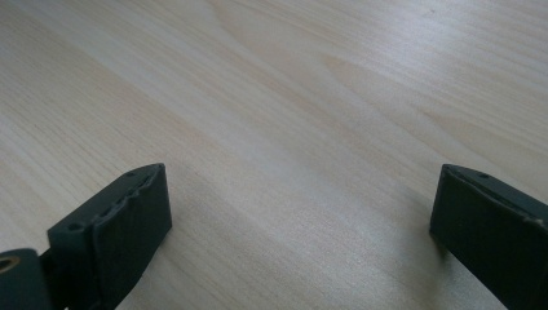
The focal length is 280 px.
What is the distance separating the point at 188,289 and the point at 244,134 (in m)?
0.06

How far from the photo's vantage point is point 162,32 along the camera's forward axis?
14.6 centimetres

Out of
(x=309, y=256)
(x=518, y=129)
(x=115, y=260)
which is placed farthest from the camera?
(x=518, y=129)

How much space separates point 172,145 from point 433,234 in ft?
0.35

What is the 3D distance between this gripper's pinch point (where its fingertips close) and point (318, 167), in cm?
0.9

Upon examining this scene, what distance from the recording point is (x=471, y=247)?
0.07m

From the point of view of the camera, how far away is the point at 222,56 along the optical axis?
0.14m

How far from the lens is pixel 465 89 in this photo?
0.425ft

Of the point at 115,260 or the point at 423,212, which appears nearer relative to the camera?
the point at 115,260

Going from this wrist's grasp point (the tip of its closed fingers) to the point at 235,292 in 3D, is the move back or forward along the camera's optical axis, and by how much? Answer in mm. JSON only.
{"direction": "back", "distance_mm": 20}

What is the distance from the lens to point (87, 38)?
145 mm

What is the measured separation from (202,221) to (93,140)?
6.0 centimetres

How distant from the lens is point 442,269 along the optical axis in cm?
9.6

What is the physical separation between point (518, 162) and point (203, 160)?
0.420ft

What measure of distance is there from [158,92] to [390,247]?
117mm

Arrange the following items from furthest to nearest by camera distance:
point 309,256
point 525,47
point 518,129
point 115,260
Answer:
1. point 525,47
2. point 518,129
3. point 309,256
4. point 115,260

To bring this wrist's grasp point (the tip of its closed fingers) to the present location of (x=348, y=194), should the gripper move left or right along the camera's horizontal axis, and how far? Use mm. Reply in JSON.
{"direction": "right", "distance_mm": 20}

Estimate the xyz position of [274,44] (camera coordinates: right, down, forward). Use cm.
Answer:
(0.1, -5.6, 14.2)

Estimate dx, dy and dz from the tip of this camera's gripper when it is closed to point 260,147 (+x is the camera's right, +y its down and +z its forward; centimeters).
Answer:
(-1.4, -0.9, 0.4)

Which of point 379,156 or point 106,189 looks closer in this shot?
point 106,189

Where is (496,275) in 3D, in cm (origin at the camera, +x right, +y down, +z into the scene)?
(5.4, 2.9, 6.7)

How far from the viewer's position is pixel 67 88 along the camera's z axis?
0.13 metres

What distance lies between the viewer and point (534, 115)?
4.85 inches

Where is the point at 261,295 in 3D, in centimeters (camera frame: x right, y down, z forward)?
(-0.4, 4.6, 9.2)

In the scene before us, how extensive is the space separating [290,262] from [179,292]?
0.04 m

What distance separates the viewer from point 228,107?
0.12m

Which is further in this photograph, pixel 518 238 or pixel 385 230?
pixel 385 230
